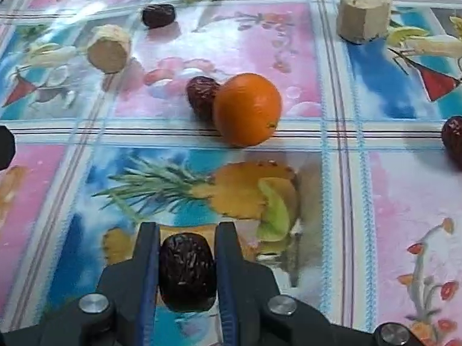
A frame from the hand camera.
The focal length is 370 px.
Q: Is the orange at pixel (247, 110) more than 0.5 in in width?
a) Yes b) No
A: a) Yes
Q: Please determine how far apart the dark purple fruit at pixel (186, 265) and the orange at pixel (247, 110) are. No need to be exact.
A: 3 in.
